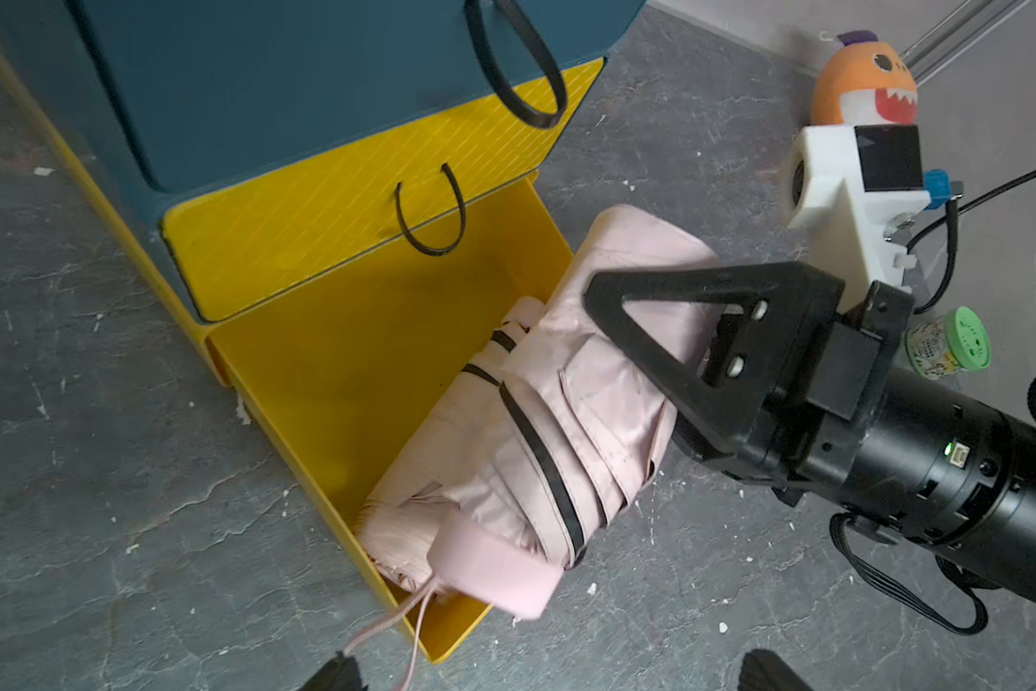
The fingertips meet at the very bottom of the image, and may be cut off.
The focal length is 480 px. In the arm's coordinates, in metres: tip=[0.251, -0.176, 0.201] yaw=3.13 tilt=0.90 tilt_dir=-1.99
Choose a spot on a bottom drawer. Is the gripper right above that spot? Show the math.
Bottom drawer: at (341, 373)
Spot straight below the gripper: (410, 636)
Error right in the image ≈ -0.040 m
Error up in the image ≈ 0.125 m
Image right, in the arm's axes = (cos(yaw), sin(yaw)) = (cos(3.13), sin(3.13)) = (-1.000, 0.012)
Image up, in the arm's axes = (-sin(yaw), cos(yaw)) = (-0.012, -1.000)
Move = error right × image right + error up × image up = -0.040 × (-1.000, 0.012) + 0.125 × (-0.012, -1.000) = (0.038, -0.125) m
Goal = tip + move = (0.251, -0.176) + (0.038, -0.125) = (0.289, -0.301) m
Length of the move = √(0.038² + (-0.125)²) = 0.131 m
Lined up (within 0.02 m)? 0.131 ≥ 0.02, so no
